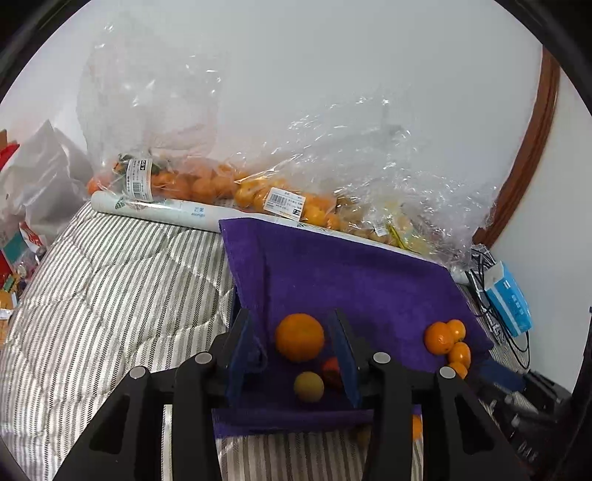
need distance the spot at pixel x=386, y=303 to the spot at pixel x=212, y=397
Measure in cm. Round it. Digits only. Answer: 25
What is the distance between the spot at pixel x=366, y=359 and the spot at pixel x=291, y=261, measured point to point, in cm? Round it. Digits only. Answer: 19
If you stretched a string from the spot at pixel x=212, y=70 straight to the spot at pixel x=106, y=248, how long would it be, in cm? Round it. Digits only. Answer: 30
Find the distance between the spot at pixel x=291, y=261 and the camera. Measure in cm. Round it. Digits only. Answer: 26
